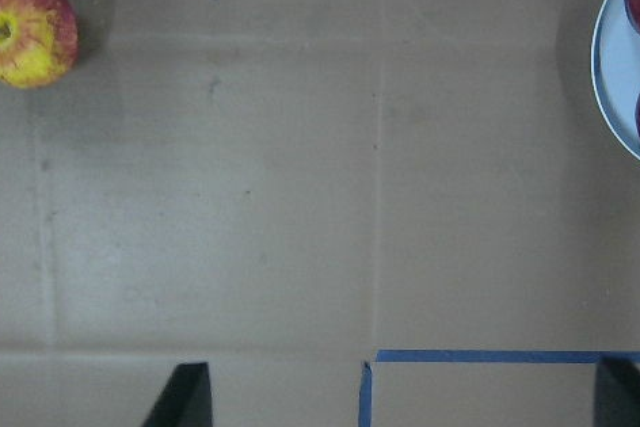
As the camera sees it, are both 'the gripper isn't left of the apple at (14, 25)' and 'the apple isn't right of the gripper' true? Yes.
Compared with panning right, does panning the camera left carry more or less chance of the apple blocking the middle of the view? More.
